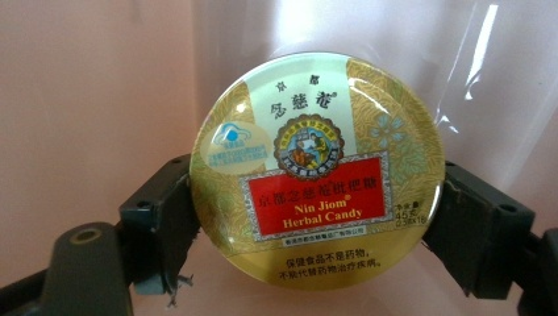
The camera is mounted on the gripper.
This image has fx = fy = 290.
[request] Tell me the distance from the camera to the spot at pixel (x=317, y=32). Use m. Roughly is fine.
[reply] approx. 0.11 m
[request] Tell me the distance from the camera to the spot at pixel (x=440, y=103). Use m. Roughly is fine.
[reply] approx. 0.12 m
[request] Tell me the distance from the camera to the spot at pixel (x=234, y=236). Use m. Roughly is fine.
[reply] approx. 0.08 m
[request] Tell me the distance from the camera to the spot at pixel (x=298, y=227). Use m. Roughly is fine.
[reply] approx. 0.08 m
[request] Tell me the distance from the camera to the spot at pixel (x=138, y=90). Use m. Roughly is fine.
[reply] approx. 0.13 m
